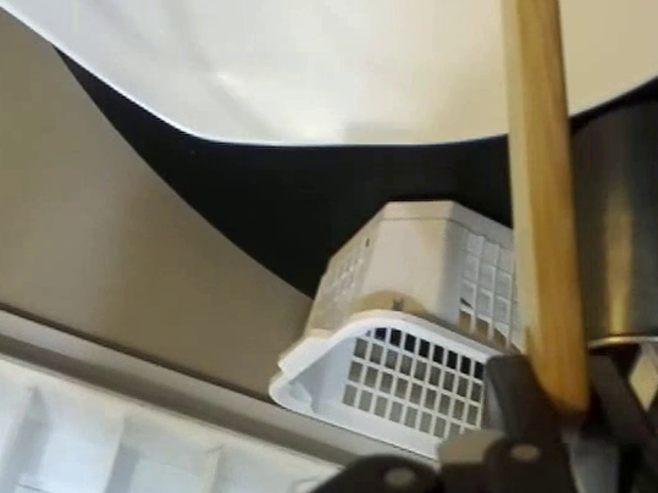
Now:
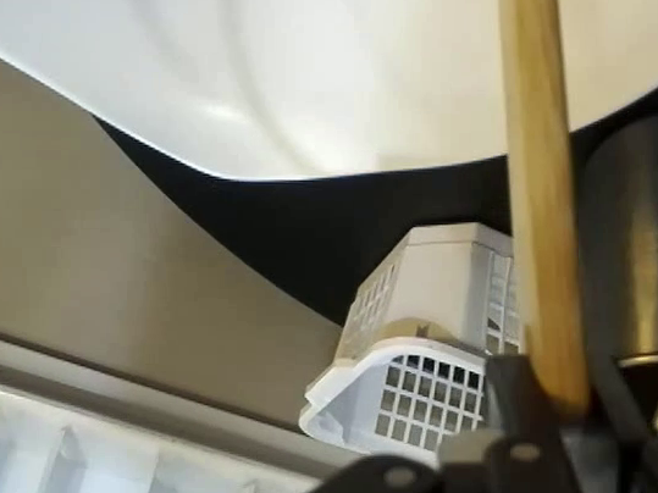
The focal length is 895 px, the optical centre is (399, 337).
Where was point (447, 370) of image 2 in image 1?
[413, 343]
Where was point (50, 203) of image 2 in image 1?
[20, 162]
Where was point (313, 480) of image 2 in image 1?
[281, 450]
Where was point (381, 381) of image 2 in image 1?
[349, 352]
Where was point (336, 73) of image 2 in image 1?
[341, 53]
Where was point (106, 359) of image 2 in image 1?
[74, 321]
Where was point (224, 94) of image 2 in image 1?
[231, 68]
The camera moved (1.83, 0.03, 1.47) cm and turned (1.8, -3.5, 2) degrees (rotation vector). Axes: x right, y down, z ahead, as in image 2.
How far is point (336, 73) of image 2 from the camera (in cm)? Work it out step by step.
Same point in image 1: (341, 53)
Lens distortion: small
Corrected for the turn = (341, 53) rotated by (-1.8, 3.5, -2) degrees = (387, 86)
Shift in x = 387 - 336 = 51 px
Pixels from centre = 387 - 399 = -12 px
Depth = (focal length * move right - pixels from centre * move ahead) / shift = (895 * 1.83 - (-12) * 1.47) / 51 = (1637.85 - (-17.64)) / 51 = 1655.49 / 51 = 32.5 cm
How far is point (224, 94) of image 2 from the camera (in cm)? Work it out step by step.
Same point in image 1: (231, 68)
Lens distortion: small
Corrected for the turn = (231, 68) rotated by (-1.8, 3.5, -2) degrees = (280, 106)
Shift in x = 280 - 224 = 56 px
Pixels from centre = 280 - 399 = -119 px
Depth = (focal length * move right - pixels from centre * move ahead) / shift = (895 * 1.83 - (-119) * 1.47) / 56 = (1637.85 - (-174.93)) / 56 = 1812.78 / 56 = 32.4 cm
